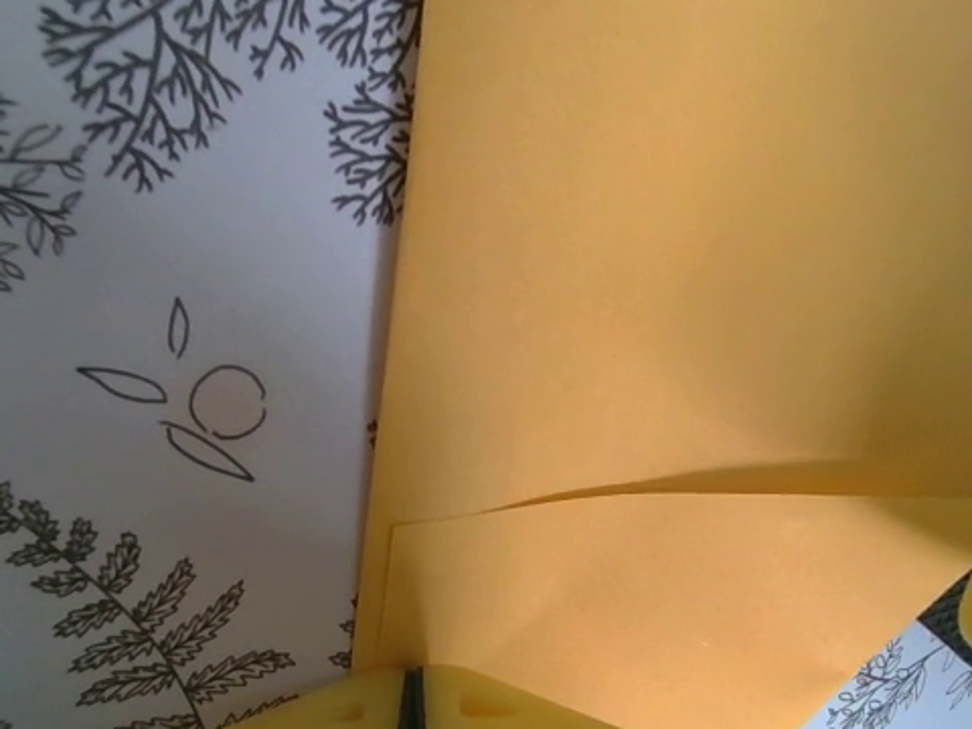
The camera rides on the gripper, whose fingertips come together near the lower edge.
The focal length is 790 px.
Please estimate how far the orange-yellow paper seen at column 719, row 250 lies ahead of the gripper tips along its pointing axis.
a. 1.2 centimetres
b. 4.3 centimetres
c. 2.3 centimetres
Answer: c.
Up or down from the gripper's aim in the wrist cam: how far to the orange-yellow paper?
a. down by 4.8 centimetres
b. up by 4.8 centimetres
Answer: b.
Identify whether the orange-yellow paper is left or right of the gripper in the image.
a. left
b. right
Answer: b.
